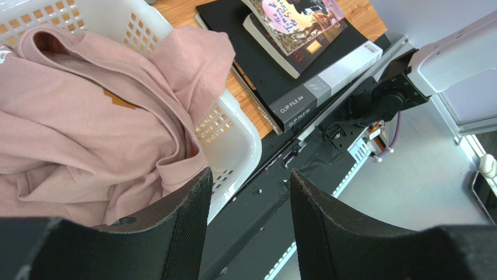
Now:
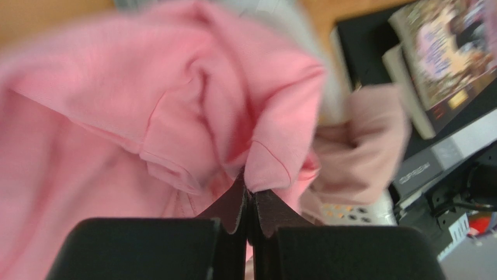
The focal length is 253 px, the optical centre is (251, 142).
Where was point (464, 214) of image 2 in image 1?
[359, 138]
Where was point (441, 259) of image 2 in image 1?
[351, 178]
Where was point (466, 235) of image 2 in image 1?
[369, 156]
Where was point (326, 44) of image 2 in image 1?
[194, 24]
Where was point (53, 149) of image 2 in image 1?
out of view
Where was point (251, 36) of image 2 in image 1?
out of view
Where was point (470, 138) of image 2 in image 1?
[334, 74]
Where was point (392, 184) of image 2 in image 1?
[275, 115]
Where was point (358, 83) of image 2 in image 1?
hidden
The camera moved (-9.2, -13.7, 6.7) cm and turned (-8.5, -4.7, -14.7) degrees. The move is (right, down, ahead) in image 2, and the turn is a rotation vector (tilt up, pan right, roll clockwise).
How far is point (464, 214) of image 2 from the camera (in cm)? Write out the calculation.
In image 1: (359, 138)
Lens distortion: small
Without the rotation = (359, 138) rotated by (8.5, 4.7, 14.7) degrees = (387, 131)
Disparity in y = 131 - 214 = -83 px
Pixels from centre = 131 - 142 = -11 px
Depth = (focal length * move down - pixels from centre * move ahead) / disparity = (253 * (-13.7) - (-11) * 6.7) / (-83) = (-3466.1 - (-73.7)) / (-83) = -3392.4 / (-83) = 40.9 cm
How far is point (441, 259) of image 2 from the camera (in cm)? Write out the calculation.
In image 1: (351, 178)
Lens distortion: small
Without the rotation = (351, 178) rotated by (8.5, 4.7, 14.7) degrees = (366, 168)
Disparity in y = 168 - 259 = -91 px
Pixels from centre = 168 - 142 = 26 px
Depth = (focal length * move down - pixels from centre * move ahead) / disparity = (253 * (-13.7) - 26 * 6.7) / (-91) = (-3466.1 - 174.2) / (-91) = -3640.3 / (-91) = 40.0 cm
